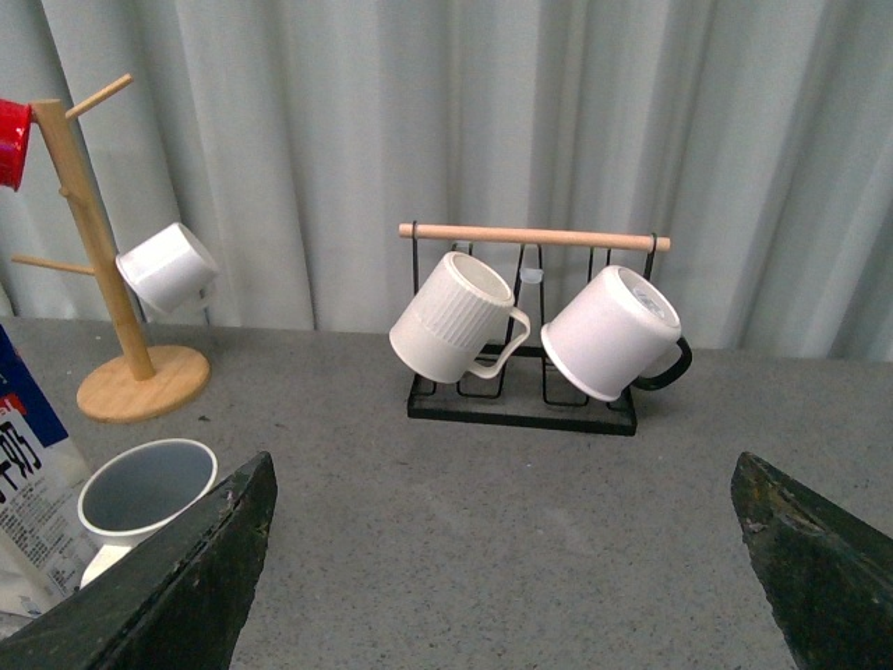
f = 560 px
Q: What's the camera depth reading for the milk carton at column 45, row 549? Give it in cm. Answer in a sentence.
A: From the lens, the milk carton at column 45, row 549 is about 33.6 cm away.
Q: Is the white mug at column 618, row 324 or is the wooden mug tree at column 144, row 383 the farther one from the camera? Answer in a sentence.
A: Of the white mug at column 618, row 324 and the wooden mug tree at column 144, row 383, the camera is farther from the wooden mug tree.
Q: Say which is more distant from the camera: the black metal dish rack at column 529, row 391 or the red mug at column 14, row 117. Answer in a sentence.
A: Comparing the black metal dish rack at column 529, row 391 with the red mug at column 14, row 117, the object at greater depth is the black metal dish rack.
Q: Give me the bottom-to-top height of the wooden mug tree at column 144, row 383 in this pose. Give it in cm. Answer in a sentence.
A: As it sits, the wooden mug tree at column 144, row 383 is 28.1 cm tall.
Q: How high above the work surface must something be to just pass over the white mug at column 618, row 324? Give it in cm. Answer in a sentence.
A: Measured up from the work surface, the highest point of the white mug at column 618, row 324 is at 15.9 cm.
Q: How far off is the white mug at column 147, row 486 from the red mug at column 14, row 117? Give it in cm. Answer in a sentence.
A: The actual distance between the red mug at column 14, row 117 and the white mug at column 147, row 486 is close to 30.2 cm.
